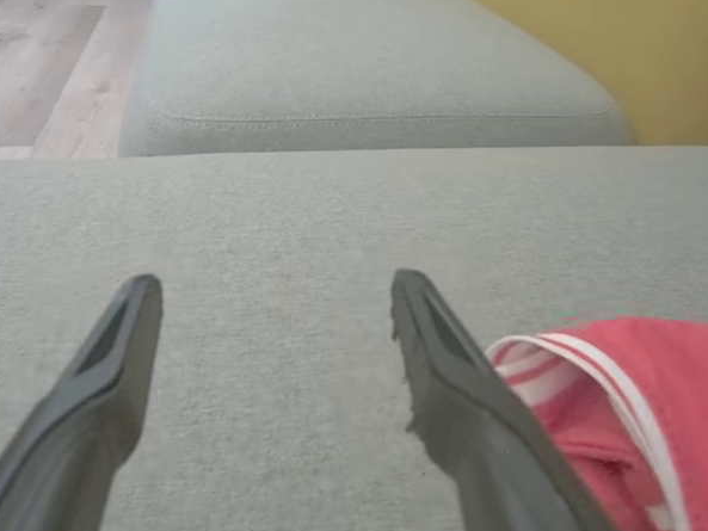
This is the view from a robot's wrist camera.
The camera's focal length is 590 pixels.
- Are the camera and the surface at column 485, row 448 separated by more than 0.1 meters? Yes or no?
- no
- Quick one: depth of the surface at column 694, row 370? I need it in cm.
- 20.4 centimeters
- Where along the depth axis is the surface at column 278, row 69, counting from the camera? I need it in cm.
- 61.0 centimeters
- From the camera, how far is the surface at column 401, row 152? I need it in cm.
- 45.5 centimeters
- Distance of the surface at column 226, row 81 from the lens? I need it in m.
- 0.590 meters
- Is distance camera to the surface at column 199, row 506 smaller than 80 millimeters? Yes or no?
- no
